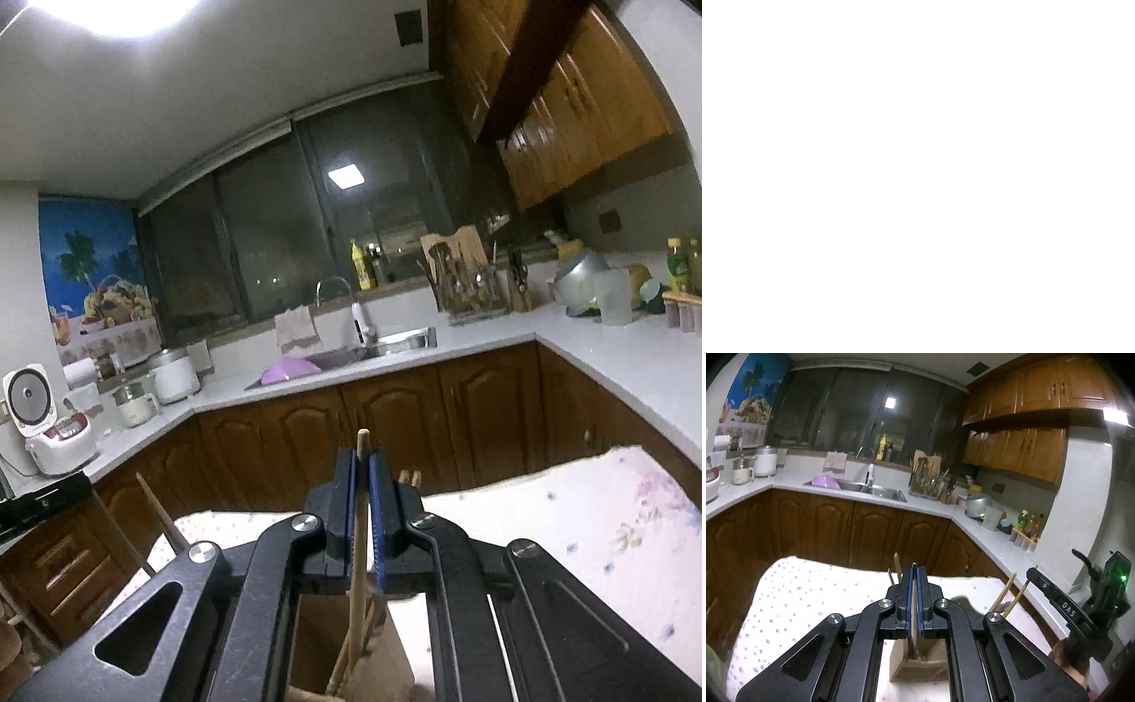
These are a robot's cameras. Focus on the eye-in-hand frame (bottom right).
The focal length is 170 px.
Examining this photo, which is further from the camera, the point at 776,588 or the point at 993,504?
the point at 993,504

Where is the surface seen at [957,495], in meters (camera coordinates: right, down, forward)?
(0.492, -0.375, 1.751)

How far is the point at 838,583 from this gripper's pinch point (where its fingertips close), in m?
0.348

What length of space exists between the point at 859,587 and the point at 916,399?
193.2 cm

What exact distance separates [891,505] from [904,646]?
1023 millimetres

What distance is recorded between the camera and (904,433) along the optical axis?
5.180 feet

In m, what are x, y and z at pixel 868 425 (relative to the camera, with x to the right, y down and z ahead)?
(-0.469, -1.115, 1.479)

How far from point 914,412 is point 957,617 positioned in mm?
1967

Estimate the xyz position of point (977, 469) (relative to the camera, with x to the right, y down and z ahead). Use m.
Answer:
(0.813, -0.743, 1.863)

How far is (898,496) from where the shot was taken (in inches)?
54.14

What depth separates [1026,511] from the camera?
1.048 metres

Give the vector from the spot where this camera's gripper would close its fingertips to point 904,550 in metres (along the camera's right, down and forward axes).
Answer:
(-0.059, 0.130, 1.166)

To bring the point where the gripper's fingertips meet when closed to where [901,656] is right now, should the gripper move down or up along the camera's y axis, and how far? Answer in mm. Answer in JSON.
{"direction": "down", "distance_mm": 124}

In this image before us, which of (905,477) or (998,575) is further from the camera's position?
(905,477)

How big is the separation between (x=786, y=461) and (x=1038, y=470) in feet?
7.269

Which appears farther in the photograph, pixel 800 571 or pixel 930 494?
pixel 930 494

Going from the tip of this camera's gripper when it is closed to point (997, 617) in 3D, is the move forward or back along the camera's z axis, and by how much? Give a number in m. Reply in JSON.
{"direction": "back", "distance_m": 0.067}

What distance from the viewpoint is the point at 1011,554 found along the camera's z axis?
0.783 meters

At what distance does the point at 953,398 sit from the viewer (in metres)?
1.481

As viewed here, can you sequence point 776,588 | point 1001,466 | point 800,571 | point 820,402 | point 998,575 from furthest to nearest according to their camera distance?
point 820,402
point 1001,466
point 998,575
point 800,571
point 776,588

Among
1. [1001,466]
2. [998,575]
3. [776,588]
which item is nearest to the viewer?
[776,588]

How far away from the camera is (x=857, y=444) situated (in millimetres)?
1529

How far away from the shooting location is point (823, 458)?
4.522ft

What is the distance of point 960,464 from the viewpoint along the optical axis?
179.4 cm

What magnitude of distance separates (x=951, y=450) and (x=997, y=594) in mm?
1676

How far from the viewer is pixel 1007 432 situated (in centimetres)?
101.8

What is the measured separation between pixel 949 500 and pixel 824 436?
1526 millimetres
